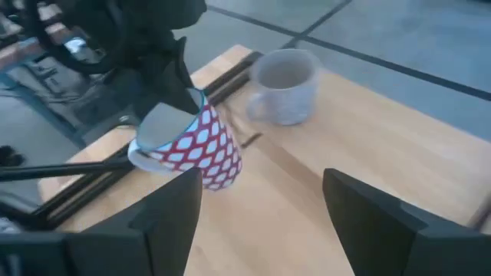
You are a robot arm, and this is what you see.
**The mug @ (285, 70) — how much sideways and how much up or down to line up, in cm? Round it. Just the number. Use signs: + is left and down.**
-6, -2

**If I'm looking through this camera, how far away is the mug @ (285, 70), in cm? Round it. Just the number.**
43

